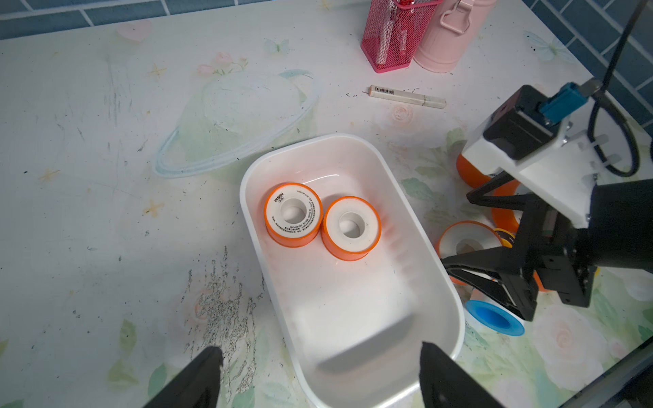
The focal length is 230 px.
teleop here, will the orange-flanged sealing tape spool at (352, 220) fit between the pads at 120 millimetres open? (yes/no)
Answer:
Yes
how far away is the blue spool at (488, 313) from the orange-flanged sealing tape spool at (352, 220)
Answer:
Roughly 181 millimetres in a straight line.
